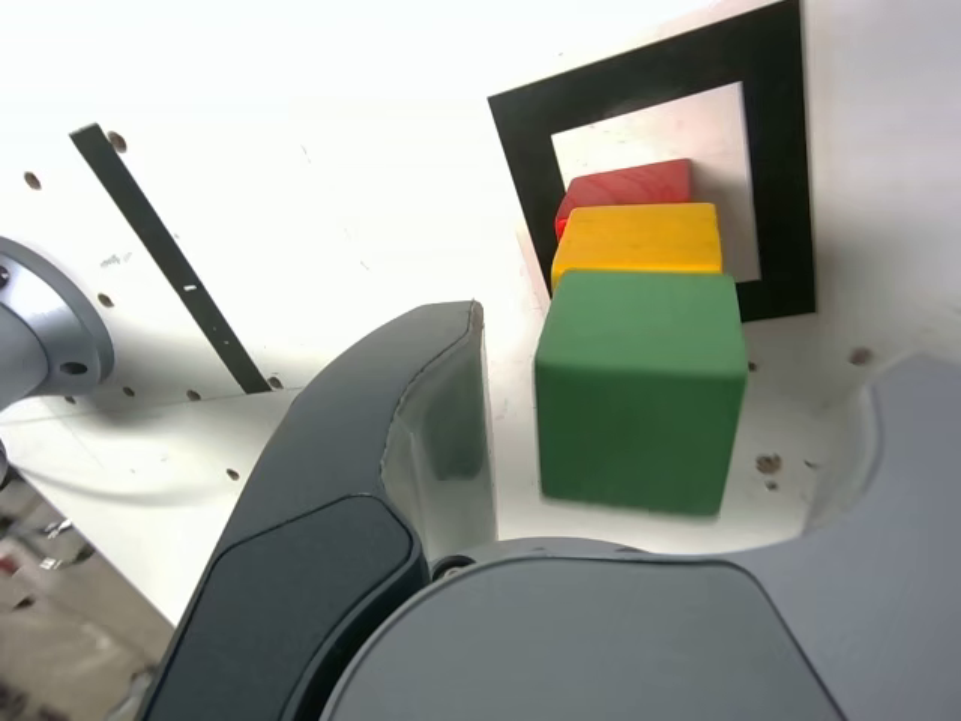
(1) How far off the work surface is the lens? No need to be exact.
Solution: 210 mm
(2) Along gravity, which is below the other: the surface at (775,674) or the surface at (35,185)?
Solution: the surface at (35,185)
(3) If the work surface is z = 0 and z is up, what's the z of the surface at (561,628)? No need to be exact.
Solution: 181 mm
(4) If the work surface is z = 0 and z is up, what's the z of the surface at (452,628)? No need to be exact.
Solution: 183 mm
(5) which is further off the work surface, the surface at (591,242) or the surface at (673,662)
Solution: the surface at (673,662)
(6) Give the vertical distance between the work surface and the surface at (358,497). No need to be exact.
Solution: 167 mm
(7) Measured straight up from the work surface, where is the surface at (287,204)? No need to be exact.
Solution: 0 mm
